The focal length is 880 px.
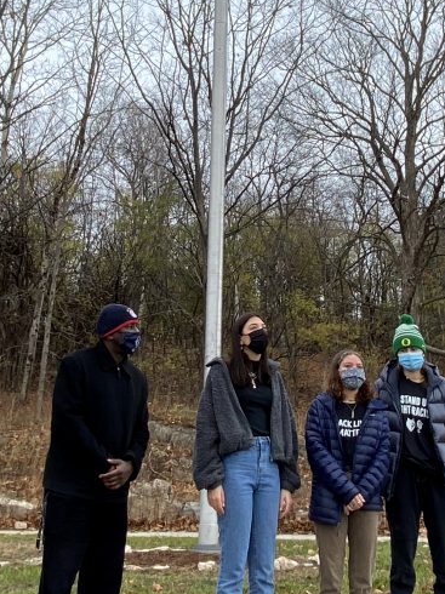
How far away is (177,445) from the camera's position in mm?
22119

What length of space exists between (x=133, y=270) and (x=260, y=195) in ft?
25.4

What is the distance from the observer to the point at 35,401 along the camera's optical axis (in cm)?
2581

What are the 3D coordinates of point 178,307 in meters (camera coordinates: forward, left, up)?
(26.34, 1.29, -0.27)

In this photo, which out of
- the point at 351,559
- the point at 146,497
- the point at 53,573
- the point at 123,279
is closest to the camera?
the point at 53,573

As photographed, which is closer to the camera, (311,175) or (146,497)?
(146,497)

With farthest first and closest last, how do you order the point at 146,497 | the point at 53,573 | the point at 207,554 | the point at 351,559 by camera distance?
the point at 146,497, the point at 207,554, the point at 351,559, the point at 53,573

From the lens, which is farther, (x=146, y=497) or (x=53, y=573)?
(x=146, y=497)

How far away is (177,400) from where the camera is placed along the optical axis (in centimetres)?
2668

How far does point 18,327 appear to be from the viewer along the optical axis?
28.7 metres

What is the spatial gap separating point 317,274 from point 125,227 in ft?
20.8

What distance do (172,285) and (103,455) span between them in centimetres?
2325

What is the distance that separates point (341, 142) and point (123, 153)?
323 inches

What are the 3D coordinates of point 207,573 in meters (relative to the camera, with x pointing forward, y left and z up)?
(9.01, 0.14, -2.67)

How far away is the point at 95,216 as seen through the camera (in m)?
30.1

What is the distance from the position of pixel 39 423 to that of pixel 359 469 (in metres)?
18.3

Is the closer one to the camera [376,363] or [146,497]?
[146,497]

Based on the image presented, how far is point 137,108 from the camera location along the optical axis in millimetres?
19450

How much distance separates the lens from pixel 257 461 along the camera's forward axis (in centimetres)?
498

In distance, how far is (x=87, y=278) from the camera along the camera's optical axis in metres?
29.1

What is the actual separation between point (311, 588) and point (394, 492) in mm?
3065

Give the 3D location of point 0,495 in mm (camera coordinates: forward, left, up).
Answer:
(15500, 3757, -3308)

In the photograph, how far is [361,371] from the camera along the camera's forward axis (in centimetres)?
524
